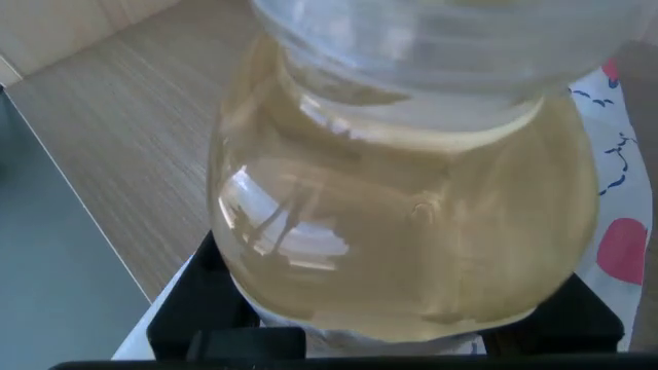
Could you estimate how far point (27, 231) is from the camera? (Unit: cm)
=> 117.1 centimeters
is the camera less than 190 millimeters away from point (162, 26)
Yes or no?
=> no
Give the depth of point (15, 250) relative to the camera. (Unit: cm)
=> 112.4 centimeters
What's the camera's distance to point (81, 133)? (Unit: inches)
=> 13.6 inches
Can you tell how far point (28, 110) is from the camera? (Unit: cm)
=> 38.2 centimeters
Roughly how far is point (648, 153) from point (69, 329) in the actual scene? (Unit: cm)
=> 127.0 centimeters
